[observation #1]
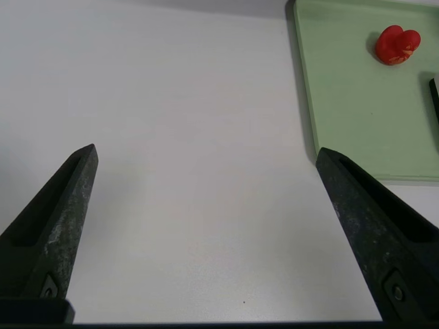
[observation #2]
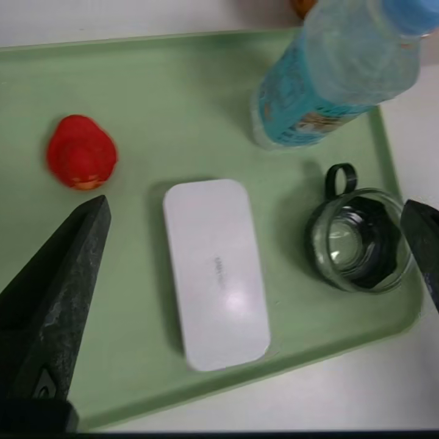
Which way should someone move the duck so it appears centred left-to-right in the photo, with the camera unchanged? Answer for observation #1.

left

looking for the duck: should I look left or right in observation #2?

left

